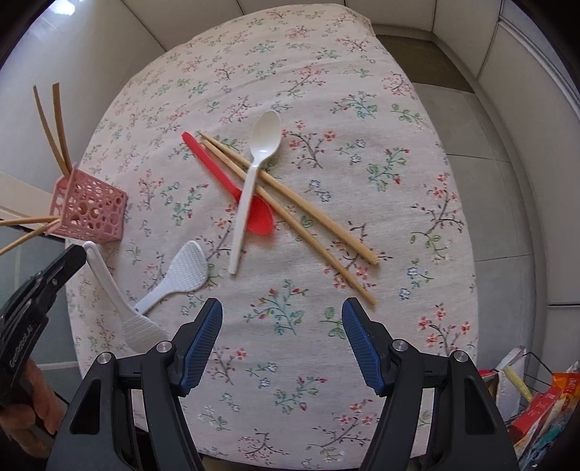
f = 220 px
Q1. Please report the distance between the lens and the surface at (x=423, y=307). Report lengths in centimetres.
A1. 15

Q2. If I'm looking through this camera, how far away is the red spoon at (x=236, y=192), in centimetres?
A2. 20

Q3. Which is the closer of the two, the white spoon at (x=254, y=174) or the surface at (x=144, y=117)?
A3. white spoon at (x=254, y=174)

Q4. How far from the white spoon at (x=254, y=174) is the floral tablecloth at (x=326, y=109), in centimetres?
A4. 11

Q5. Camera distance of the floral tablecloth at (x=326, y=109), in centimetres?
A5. 20

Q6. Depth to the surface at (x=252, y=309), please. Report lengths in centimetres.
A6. 18

